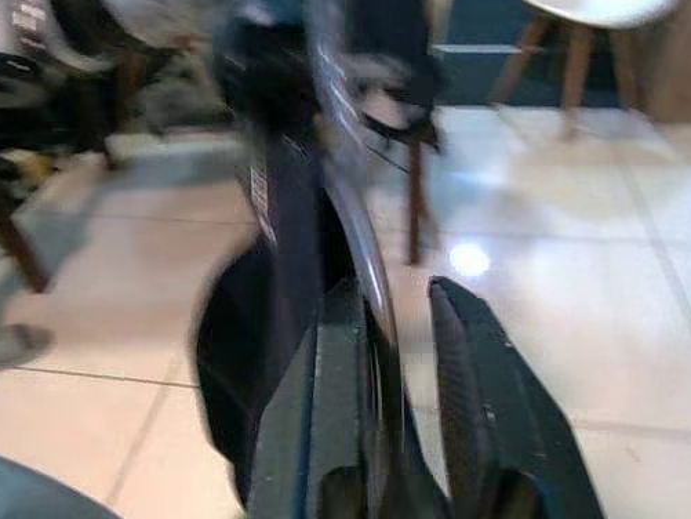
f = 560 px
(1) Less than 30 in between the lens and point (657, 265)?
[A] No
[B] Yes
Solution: A
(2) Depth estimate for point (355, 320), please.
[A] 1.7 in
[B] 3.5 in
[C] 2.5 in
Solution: B
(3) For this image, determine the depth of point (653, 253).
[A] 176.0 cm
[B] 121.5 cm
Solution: B
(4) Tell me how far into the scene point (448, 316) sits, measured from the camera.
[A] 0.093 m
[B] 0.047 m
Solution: A
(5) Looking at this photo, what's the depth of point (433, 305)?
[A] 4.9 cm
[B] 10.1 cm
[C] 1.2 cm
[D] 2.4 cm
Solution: B
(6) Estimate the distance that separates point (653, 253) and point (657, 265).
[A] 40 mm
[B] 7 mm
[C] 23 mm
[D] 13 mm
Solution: A
